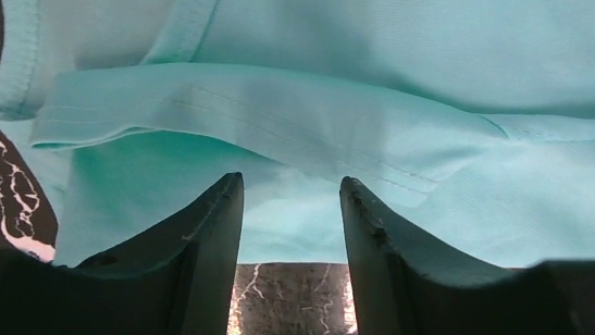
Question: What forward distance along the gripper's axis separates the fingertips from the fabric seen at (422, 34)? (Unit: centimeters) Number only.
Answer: 5

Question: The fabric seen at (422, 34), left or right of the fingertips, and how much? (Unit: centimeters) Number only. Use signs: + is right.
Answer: 5

